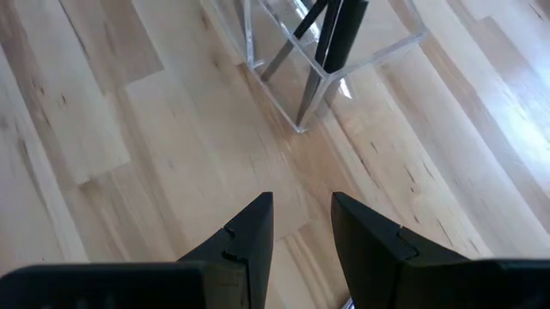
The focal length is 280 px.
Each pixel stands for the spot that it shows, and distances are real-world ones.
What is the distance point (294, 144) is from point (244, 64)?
2.64 inches

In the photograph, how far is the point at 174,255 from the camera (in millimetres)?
165

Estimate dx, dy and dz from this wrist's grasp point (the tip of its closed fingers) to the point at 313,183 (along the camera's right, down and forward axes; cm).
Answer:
(1.1, -0.1, 7.3)

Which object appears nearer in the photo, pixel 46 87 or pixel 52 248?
pixel 52 248

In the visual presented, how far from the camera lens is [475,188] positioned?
19.2 cm

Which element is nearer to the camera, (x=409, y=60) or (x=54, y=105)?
(x=54, y=105)

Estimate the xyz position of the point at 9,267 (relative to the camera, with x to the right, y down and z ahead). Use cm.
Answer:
(-15.2, 6.3, 15.6)

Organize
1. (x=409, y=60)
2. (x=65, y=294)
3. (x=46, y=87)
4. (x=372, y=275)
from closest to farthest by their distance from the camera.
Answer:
(x=65, y=294) < (x=372, y=275) < (x=46, y=87) < (x=409, y=60)

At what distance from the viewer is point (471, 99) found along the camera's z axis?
0.207 meters

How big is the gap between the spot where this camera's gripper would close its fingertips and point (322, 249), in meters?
0.077

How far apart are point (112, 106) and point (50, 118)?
0.125 ft

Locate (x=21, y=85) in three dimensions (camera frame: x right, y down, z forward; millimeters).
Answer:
(-168, -46, 179)

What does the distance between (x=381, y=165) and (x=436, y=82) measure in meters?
0.079

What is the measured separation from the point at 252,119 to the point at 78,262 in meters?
0.136

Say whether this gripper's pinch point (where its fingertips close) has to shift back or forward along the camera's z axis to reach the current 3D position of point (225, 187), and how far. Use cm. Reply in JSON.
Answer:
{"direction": "forward", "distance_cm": 6.8}

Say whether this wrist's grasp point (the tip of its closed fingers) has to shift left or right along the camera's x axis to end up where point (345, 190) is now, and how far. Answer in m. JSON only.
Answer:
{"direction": "right", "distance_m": 0.033}

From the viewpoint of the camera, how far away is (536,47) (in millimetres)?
222

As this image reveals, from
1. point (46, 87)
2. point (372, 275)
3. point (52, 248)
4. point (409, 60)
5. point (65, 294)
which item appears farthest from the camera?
point (409, 60)

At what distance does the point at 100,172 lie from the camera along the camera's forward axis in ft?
0.563

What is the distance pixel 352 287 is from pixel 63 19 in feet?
0.799

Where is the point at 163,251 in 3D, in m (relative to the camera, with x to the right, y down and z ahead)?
(-0.069, 0.057, 0.165)

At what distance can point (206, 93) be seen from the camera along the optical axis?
0.621 feet

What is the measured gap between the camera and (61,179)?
0.554 feet

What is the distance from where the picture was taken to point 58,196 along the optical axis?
6.56 inches

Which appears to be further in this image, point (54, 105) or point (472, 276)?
point (54, 105)

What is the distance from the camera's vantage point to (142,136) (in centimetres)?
17.9

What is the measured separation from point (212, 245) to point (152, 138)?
0.137 metres
